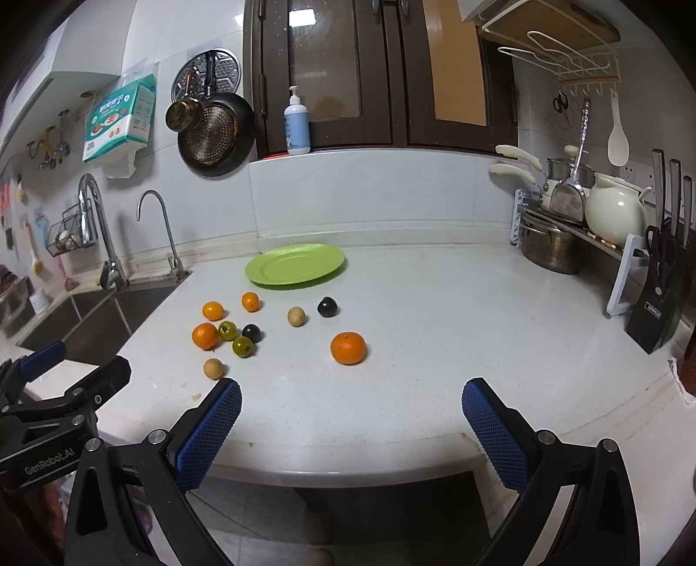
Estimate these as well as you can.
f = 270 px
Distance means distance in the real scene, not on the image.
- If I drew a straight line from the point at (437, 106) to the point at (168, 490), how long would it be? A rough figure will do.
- about 83 centimeters
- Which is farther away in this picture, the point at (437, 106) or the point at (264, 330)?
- the point at (437, 106)
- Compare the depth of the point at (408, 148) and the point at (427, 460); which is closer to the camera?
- the point at (427, 460)
